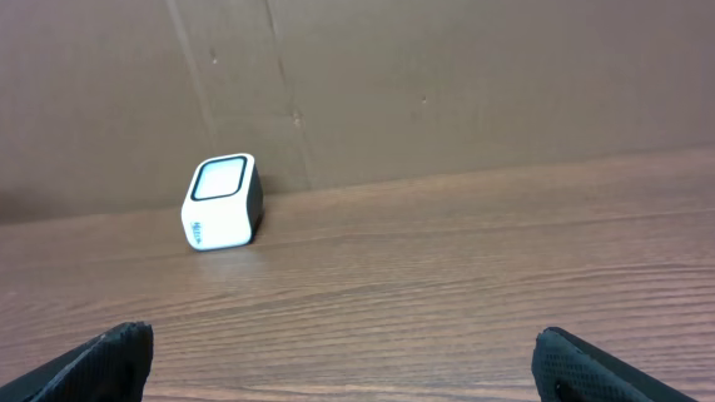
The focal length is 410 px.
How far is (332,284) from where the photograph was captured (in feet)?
1.391

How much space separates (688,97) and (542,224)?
28.7 centimetres

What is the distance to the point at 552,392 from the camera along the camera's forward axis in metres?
0.089

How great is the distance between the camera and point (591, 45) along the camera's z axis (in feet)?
1.723

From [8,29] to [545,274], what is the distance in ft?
2.742

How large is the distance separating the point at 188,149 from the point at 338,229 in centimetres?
31.5

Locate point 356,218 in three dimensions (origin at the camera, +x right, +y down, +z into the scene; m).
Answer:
(-0.002, 0.023, 0.546)

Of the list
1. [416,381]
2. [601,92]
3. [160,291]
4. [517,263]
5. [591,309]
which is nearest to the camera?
[416,381]

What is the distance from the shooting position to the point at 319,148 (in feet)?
2.072

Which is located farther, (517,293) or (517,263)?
(517,263)

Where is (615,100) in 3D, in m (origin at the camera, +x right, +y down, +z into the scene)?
(0.344, -0.134, 0.551)

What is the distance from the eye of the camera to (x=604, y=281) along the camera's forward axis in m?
0.364

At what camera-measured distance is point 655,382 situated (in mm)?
68

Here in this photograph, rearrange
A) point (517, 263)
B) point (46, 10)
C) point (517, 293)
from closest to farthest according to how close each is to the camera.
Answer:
point (517, 293), point (517, 263), point (46, 10)

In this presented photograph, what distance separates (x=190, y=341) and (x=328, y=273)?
15.2 cm

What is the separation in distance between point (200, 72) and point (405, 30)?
1.006 ft

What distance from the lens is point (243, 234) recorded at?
1.726 ft

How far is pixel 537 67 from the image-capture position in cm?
54.4

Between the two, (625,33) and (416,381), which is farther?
(625,33)

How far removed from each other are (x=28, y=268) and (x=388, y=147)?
56.6 cm

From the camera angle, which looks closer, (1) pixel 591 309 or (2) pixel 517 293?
(1) pixel 591 309

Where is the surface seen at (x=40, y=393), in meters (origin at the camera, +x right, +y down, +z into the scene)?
(-0.050, 0.030, 0.061)

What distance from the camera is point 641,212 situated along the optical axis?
1.468ft
